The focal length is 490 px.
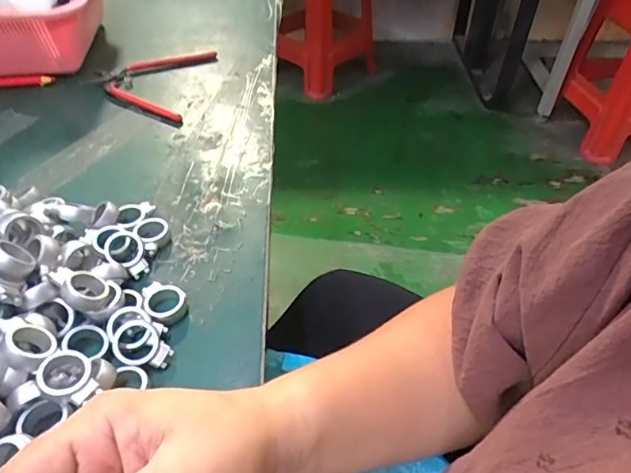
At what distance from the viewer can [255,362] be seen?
295 millimetres

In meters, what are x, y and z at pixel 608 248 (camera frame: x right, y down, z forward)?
(0.124, 0.005, 0.209)

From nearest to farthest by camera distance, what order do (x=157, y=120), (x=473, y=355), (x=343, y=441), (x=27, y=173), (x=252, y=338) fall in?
(x=343, y=441), (x=473, y=355), (x=252, y=338), (x=27, y=173), (x=157, y=120)

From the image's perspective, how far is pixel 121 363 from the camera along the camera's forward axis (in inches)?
11.05

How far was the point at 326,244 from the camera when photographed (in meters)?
1.37

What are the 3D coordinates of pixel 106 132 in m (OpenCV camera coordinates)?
(-0.196, -0.098, 0.465)

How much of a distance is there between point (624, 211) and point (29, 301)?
1.010 ft

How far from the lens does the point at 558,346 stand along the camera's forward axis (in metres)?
0.23

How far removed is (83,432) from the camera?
0.18 metres

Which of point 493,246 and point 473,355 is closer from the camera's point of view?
point 473,355

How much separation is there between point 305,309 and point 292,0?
1752 millimetres

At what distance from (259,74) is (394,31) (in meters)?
1.74

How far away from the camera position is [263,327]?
31.3 centimetres

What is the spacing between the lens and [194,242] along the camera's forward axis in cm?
36.4

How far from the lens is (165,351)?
0.957 feet

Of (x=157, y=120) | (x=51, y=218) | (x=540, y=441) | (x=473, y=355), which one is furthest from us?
(x=157, y=120)

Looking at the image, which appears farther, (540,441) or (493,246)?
(493,246)

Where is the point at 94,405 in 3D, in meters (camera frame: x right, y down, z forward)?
(-0.085, 0.065, 0.190)

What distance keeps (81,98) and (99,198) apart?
161mm

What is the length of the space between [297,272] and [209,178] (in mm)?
927

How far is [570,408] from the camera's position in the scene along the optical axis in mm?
193

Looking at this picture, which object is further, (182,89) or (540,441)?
(182,89)

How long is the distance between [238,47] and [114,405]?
491 mm
